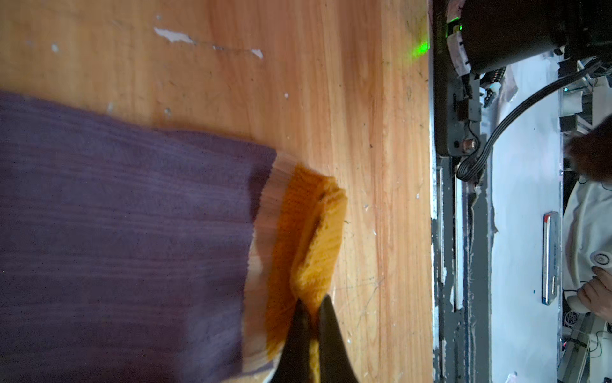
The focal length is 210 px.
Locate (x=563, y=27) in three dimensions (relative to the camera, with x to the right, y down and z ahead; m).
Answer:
(0.168, -0.097, 0.142)

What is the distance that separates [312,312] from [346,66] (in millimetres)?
125

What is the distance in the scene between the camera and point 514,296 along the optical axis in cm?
30.6

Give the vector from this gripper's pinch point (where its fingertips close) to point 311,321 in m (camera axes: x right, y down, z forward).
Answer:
(0.001, -0.005, -0.016)

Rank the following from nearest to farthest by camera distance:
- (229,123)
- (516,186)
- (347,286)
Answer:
(229,123)
(347,286)
(516,186)

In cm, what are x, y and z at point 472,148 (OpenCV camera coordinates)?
(15.2, -3.2, 20.1)

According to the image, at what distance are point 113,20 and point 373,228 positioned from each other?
155 millimetres

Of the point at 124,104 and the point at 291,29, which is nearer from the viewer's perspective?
the point at 124,104

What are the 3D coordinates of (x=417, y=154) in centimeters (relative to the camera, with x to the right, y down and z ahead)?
(8.6, -2.3, 17.2)

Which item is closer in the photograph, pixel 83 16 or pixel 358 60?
pixel 83 16

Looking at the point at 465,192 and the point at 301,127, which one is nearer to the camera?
the point at 301,127

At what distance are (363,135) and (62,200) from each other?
5.38 inches

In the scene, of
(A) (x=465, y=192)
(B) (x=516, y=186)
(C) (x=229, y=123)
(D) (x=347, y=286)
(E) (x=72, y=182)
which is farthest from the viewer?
(B) (x=516, y=186)

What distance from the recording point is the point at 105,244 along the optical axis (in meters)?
0.070

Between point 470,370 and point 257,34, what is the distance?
1.134 ft

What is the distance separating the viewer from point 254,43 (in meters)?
0.101

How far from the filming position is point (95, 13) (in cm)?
7.2

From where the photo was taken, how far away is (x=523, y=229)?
32.5 cm

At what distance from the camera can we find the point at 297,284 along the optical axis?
85mm

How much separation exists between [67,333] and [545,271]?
0.616 m

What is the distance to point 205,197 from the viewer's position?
0.087 meters

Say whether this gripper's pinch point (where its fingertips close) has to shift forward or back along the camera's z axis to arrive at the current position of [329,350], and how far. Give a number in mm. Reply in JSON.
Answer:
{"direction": "back", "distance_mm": 31}

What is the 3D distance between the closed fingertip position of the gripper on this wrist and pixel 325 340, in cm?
2.9

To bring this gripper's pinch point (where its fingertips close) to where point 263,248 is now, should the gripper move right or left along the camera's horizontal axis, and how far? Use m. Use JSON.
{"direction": "left", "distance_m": 0.022}

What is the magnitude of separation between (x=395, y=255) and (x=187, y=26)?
172 mm

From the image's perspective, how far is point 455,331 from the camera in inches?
8.58

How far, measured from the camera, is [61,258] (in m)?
0.065
